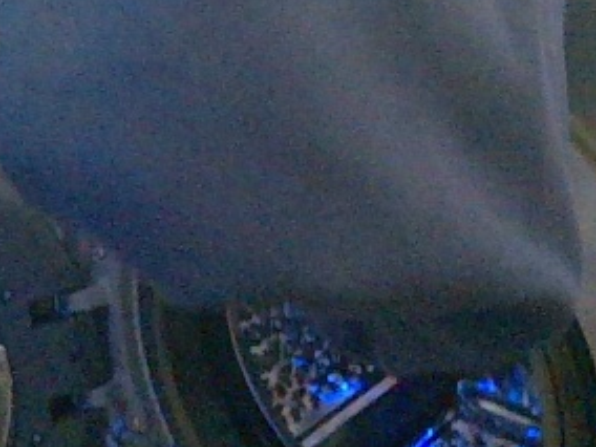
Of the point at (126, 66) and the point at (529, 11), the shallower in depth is the point at (126, 66).
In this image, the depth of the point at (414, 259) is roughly 22.3 cm.
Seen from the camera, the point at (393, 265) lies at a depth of 22.1 cm.
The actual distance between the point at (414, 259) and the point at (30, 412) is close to 53.7 cm.
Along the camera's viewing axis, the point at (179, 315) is 68.8 cm out.
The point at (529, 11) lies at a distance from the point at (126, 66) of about 11.9 cm.
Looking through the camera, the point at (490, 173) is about 23.6 cm away.
